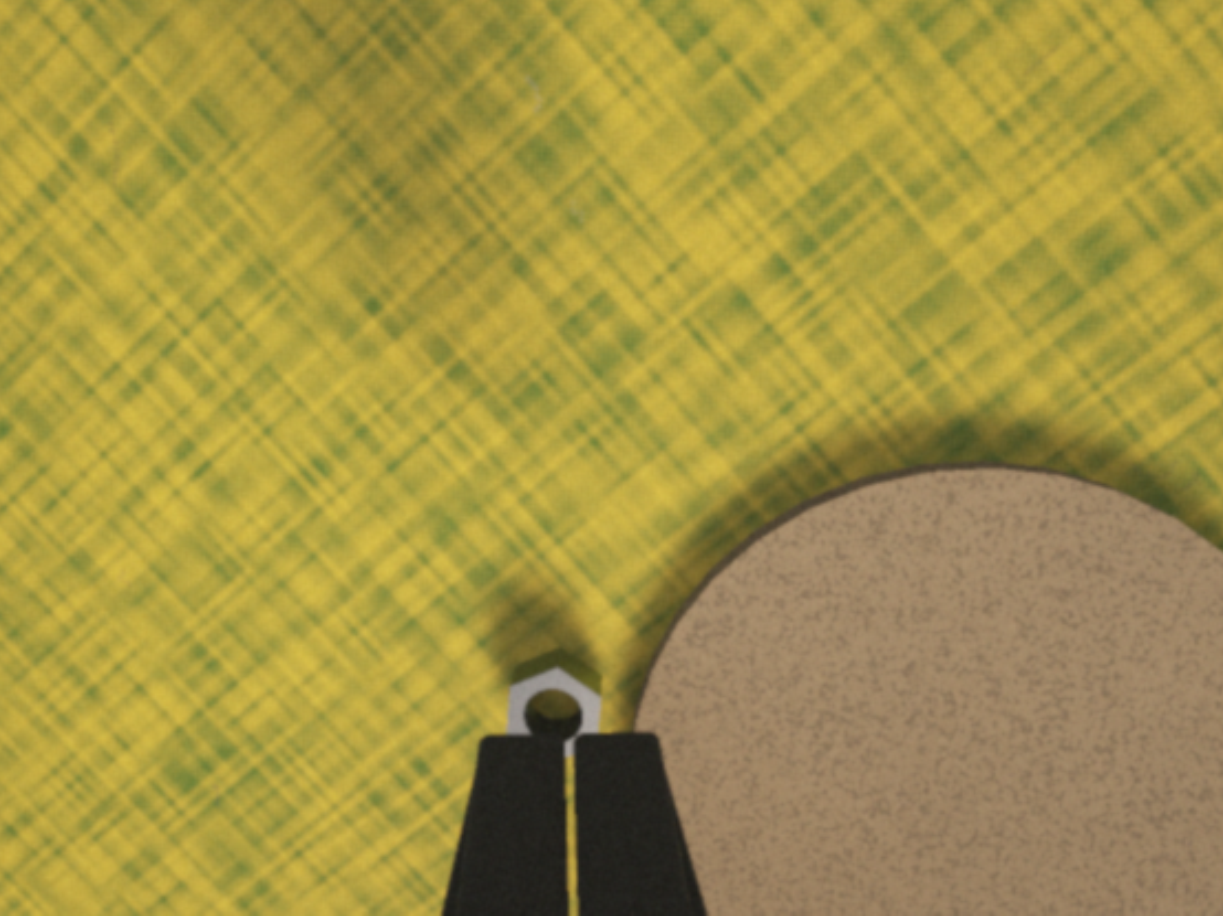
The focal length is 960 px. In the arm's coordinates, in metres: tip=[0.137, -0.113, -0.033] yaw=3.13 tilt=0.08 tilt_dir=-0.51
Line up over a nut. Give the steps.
Nut: at (564, 676)
Going straight down, the gripper lands at: (584, 657)
Offset right in the image ≈ -0.002 m
Offset up in the image ≈ 0.000 m
Image right, in the arm's axes = (cos(yaw), sin(yaw)) = (cos(3.13), sin(3.13)) = (-1.000, 0.012)
Image up, in the arm's axes = (-sin(yaw), cos(yaw)) = (-0.012, -1.000)
Move = offset right · image right + offset up · image up = -0.002 · (-1.000, 0.012) + 0.000 · (-0.012, -1.000) = (0.002, 0.000) m
Goal = tip + move = (0.137, -0.113) + (0.002, 0.000) = (0.139, -0.113) m
Distance to move = √(0.002² + 0.000²) = 0.002 m
Lined up to begin with (within 0.02 m)? 0.002 < 0.02, so yes
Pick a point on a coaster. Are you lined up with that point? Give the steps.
Coaster: at (959, 705)
Going straight down, the gripper lands at: (584, 657)
Offset right in the image ≈ 0.052 m
Offset up in the image ≈ -0.004 m
Image right, in the arm's axes = (cos(yaw), sin(yaw)) = (cos(3.13), sin(3.13)) = (-1.000, 0.012)
Image up, in the arm's axes = (-sin(yaw), cos(yaw)) = (-0.012, -1.000)
Move = offset right · image right + offset up · image up = 0.052 · (-1.000, 0.012) + (-0.004) · (-0.012, -1.000) = (-0.052, 0.005) m
Goal = tip + move = (0.137, -0.113) + (-0.052, 0.005) = (0.085, -0.108) m
Distance to move = √((-0.052)² + 0.005²) = 0.052 m
Lined up (within 0.02 m)? 0.052 ≥ 0.02, so no
